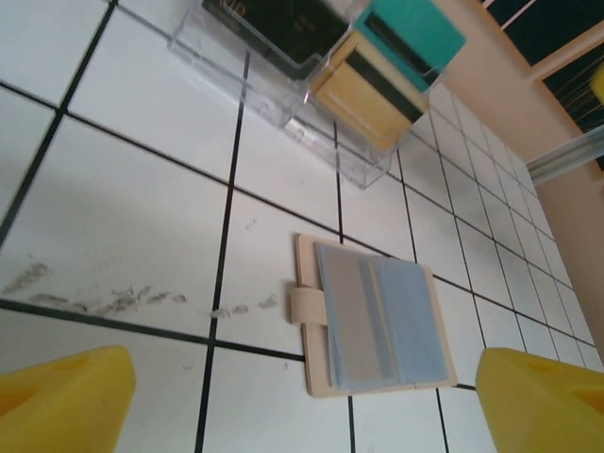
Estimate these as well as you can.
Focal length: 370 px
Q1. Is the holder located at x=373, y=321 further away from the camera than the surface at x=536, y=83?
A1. No.

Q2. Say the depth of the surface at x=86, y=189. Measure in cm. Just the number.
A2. 18.1

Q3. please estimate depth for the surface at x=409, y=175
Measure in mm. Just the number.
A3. 417

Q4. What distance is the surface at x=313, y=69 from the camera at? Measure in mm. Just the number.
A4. 286

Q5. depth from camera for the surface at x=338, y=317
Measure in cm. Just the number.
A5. 24.1

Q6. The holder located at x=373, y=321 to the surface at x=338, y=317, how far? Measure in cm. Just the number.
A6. 3.6

